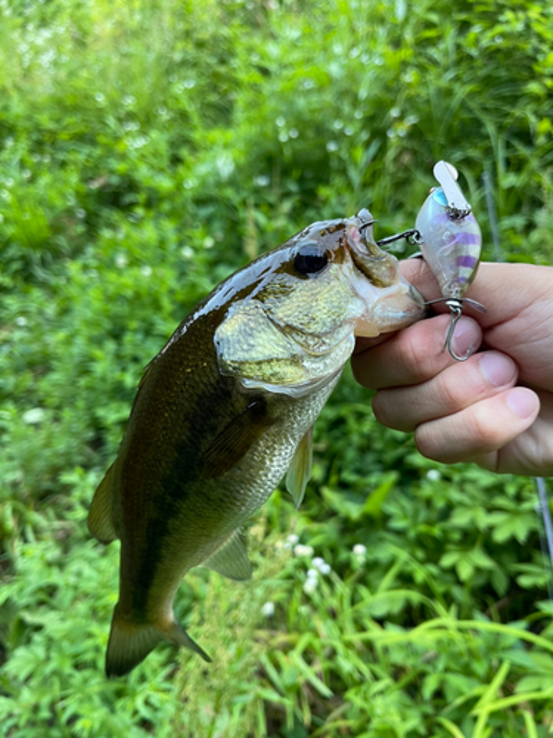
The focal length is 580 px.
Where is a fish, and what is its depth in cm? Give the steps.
Position in the image: (235, 418)
Edge pixels: (106, 670), (363, 210)
Apparent size = √((363 - 106)² + (670 - 210)²) = 527 px
Actual size ≈ 22.0 cm
Depth = focal length × actual size / apparent size = 580 × 22.0 / 527 = 24.2 cm
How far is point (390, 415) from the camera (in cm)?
31.1
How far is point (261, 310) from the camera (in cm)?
24.0
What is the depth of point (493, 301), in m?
0.271
